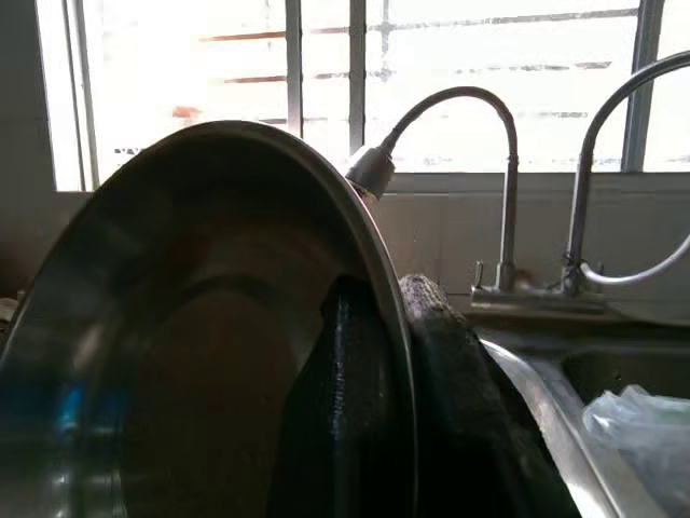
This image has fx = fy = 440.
depth check: the bowl @ 194,355 vs the taps @ 510,205, which is farther The taps
What's the z-distance of the spot at 239,380 from the camera? Approx. 14 cm
What distance separates the bowl @ 194,355 from the taps @ 510,205? Approx. 55 cm
Range to the spot at 303,99? Approx. 80 cm
Tell me which of the spot at 287,294 and the spot at 37,363 is more distant from the lens. The spot at 37,363
Compute the norm of the vector from the spot at 160,494 to the spot at 313,116. Approx. 73 cm
Depth ordering question: the spot at 313,116 in front of the spot at 160,494 relative to the camera? Return a boolean. False
Is distance camera to the spot at 631,27 smaller than 51 cm? Return a boolean. False
